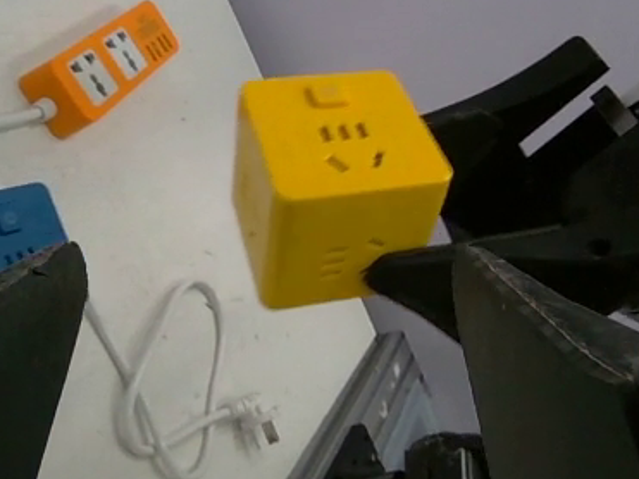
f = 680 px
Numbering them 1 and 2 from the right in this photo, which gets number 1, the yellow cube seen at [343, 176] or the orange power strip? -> the yellow cube
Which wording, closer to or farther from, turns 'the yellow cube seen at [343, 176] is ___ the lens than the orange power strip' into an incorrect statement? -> farther from
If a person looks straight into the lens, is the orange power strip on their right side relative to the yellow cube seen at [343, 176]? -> yes
